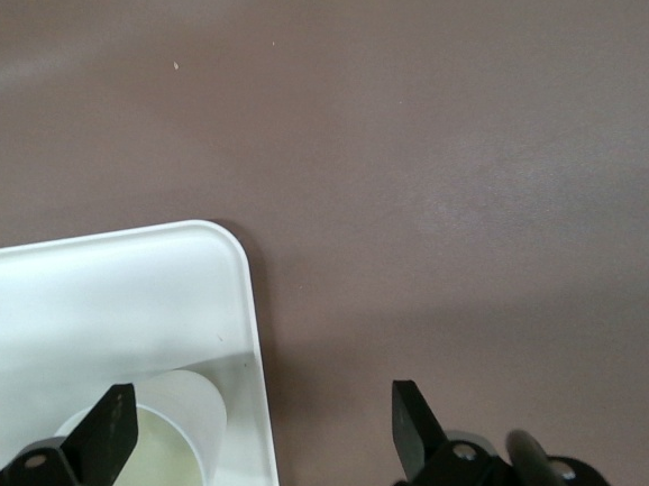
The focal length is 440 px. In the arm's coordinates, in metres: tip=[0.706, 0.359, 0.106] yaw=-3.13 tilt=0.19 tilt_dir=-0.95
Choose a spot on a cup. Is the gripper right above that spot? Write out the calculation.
Cup: at (181, 405)
Going straight down, the gripper lands at: (292, 334)
Offset right in the picture ≈ -0.051 m
Offset up in the picture ≈ -0.026 m
Picture right, in the arm's axes = (cos(yaw), sin(yaw)) = (cos(-3.13), sin(-3.13)) = (-1.000, -0.012)
Picture up, in the arm's axes = (-sin(yaw), cos(yaw)) = (0.012, -1.000)
Move = offset right × picture right + offset up × picture up = -0.051 × (-1.000, -0.012) + (-0.026) × (0.012, -1.000) = (0.051, 0.027) m
Target = tip + move = (0.706, 0.359) + (0.051, 0.027) = (0.757, 0.386) m
Distance to move = √(0.051² + 0.027²) = 0.058 m
Lined up (within 0.02 m)? 0.058 ≥ 0.02, so no
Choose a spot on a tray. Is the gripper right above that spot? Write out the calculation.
Tray: at (46, 323)
Going straight down, the gripper lands at: (292, 334)
Offset right in the picture ≈ -0.161 m
Offset up in the picture ≈ 0.006 m
Picture right, in the arm's axes = (cos(yaw), sin(yaw)) = (cos(-3.13), sin(-3.13)) = (-1.000, -0.012)
Picture up, in the arm's axes = (-sin(yaw), cos(yaw)) = (0.012, -1.000)
Move = offset right × picture right + offset up × picture up = -0.161 × (-1.000, -0.012) + 0.006 × (0.012, -1.000) = (0.161, -0.004) m
Target = tip + move = (0.706, 0.359) + (0.161, -0.004) = (0.867, 0.355) m
Distance to move = √(0.161² + (-0.004)²) = 0.161 m
Lined up (within 0.02 m)? 0.161 ≥ 0.02, so no
